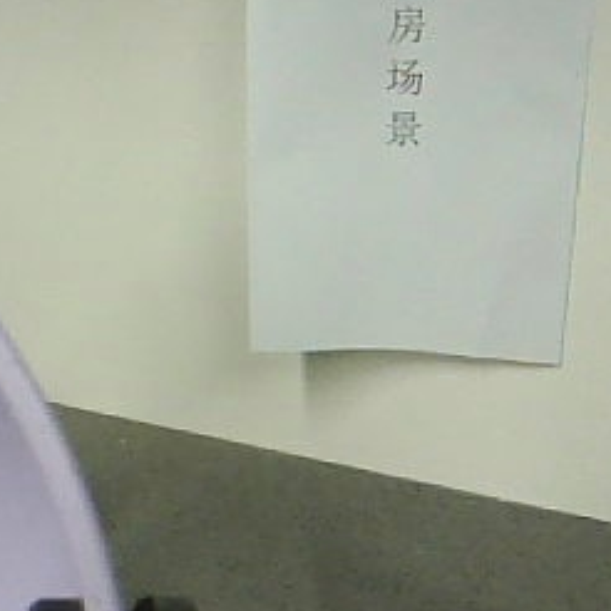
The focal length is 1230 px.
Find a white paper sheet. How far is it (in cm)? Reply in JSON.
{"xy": [420, 28], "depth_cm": 76.6}
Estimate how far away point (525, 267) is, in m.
0.810
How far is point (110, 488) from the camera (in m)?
0.958
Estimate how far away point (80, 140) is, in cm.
96.6
